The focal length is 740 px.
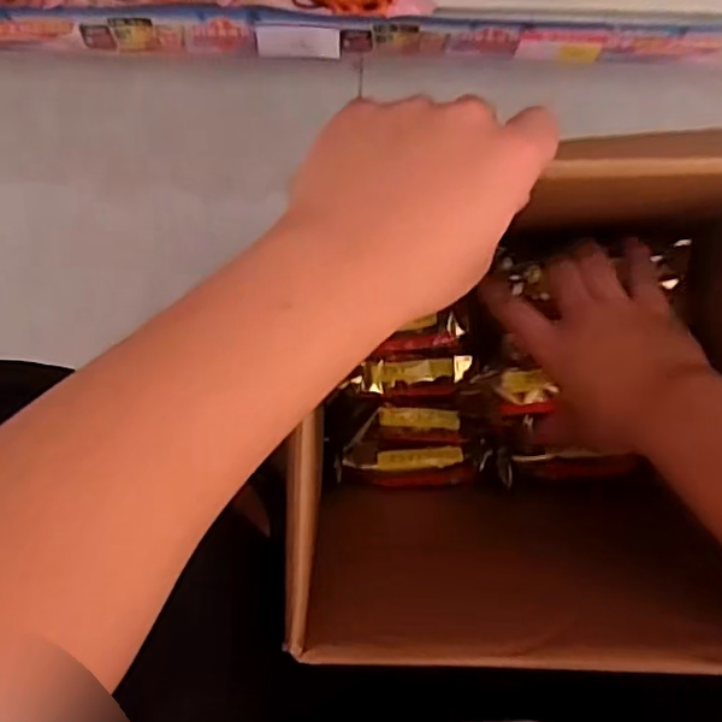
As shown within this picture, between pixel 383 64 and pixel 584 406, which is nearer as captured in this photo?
pixel 584 406

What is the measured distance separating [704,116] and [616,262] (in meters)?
0.320

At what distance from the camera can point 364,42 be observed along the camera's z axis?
62.7 centimetres

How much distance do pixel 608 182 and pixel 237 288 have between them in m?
0.276

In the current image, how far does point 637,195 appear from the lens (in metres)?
0.446

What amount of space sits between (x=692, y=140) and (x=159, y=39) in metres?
0.429

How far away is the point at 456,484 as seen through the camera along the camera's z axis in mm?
637

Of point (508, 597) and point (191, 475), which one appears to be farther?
point (508, 597)

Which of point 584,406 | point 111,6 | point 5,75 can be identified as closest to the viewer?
point 584,406

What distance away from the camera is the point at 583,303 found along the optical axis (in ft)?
1.658

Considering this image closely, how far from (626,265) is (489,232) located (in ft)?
0.851

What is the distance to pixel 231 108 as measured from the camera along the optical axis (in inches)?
28.59

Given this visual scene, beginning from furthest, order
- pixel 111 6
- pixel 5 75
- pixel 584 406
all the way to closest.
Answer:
pixel 5 75, pixel 111 6, pixel 584 406

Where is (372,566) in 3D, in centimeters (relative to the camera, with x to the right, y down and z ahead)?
(0.6, 13.9, 50.7)

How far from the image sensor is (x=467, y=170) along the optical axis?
0.960ft

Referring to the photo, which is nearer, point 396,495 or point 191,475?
point 191,475

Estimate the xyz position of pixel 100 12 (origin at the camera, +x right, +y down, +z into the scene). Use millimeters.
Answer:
(-217, -288, 593)

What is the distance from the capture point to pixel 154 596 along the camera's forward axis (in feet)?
0.868

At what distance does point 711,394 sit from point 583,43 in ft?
1.154

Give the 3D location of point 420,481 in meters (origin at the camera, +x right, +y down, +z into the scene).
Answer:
(0.047, 0.101, 0.630)

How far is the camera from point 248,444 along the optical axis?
0.255 metres

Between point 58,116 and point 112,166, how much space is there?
72 millimetres

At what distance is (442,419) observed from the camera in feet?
2.038
